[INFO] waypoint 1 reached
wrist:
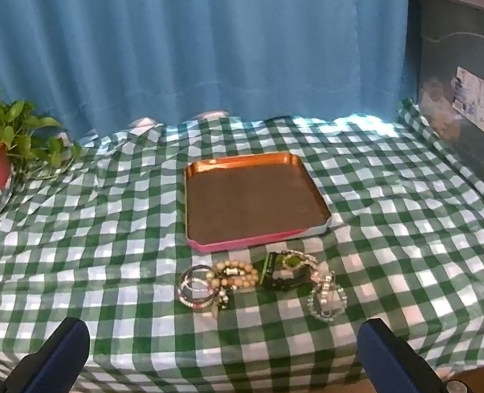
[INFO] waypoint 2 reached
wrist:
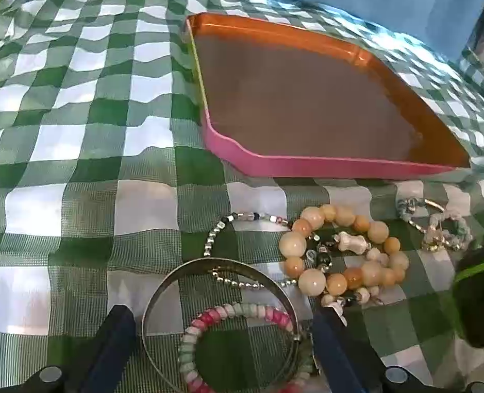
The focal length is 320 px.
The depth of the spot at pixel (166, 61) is 24.2 cm.
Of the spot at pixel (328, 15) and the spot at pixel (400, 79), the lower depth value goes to the spot at pixel (400, 79).
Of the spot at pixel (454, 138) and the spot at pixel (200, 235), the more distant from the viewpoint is the spot at pixel (454, 138).
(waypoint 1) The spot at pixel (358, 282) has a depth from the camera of 44.7 cm.
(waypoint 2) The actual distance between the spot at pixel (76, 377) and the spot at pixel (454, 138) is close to 34.8 cm.
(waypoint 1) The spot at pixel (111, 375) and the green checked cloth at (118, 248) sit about 22.2 cm from each other.
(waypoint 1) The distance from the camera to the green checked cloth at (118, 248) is 51.8 cm.
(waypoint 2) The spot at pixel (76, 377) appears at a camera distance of 6.8 cm.
